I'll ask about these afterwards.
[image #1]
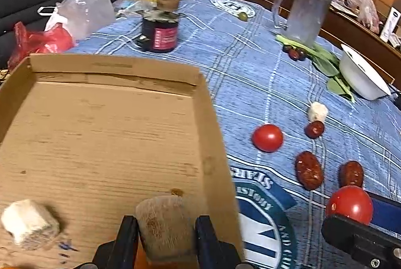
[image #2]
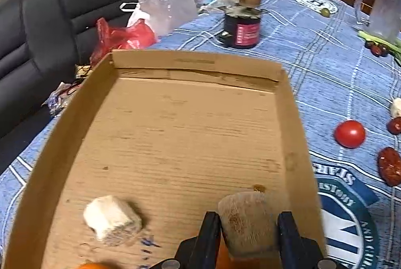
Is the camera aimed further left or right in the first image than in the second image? right
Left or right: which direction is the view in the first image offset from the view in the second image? right
